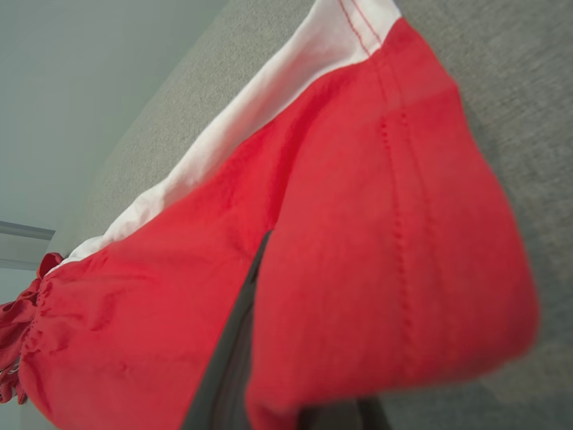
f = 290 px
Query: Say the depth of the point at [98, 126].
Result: About 609mm from the camera.
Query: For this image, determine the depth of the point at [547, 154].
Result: Roughly 80mm from the viewpoint.
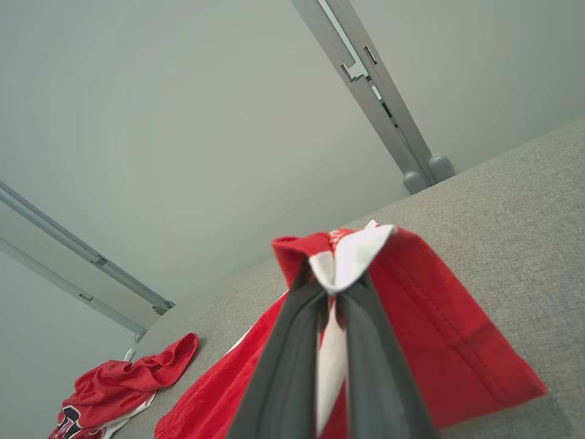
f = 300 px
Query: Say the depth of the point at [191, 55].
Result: About 521mm from the camera.
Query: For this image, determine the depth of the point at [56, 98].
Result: Roughly 602mm from the viewpoint.
